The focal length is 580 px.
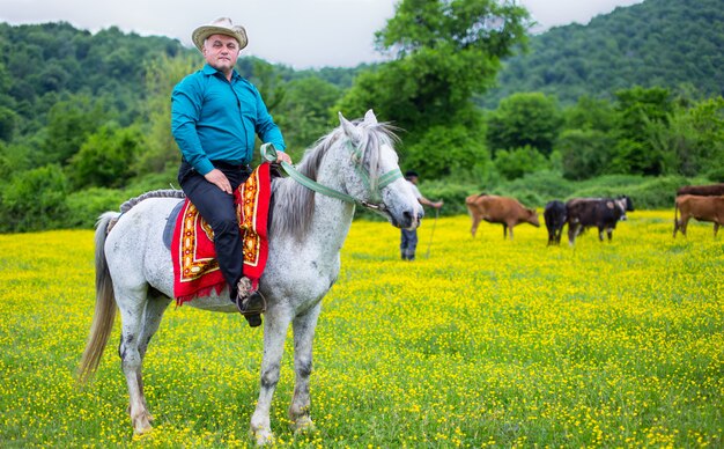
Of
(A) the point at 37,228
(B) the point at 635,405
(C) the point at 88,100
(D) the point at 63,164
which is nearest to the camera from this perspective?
(B) the point at 635,405

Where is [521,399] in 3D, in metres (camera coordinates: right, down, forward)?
(1.86, 2.05, 6.76)

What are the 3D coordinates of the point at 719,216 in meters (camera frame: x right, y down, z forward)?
(13.14, -0.28, 21.17)

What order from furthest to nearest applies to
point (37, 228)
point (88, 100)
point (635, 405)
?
point (88, 100), point (37, 228), point (635, 405)

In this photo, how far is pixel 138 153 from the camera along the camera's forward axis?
49.3 m

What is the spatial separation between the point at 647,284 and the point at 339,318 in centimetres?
743

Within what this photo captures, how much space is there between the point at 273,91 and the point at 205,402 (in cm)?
3792

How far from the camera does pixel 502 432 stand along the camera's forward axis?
19.3 feet

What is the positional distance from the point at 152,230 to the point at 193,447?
221 cm

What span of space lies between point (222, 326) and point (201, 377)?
3.23 metres

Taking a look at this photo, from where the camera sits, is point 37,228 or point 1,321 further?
point 37,228

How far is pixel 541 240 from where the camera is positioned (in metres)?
24.8

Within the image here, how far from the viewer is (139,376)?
6254mm

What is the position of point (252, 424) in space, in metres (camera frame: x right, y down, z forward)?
(-1.07, 1.95, 5.65)

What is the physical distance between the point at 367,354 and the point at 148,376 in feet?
10.0

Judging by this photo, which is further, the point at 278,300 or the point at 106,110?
the point at 106,110

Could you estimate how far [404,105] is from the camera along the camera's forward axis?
55344 mm

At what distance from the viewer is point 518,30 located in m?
58.1

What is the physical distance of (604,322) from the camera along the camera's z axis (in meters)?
10.2

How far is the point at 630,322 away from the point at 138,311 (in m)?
8.08

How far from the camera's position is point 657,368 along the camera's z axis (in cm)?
750

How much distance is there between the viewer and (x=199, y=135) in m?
5.63
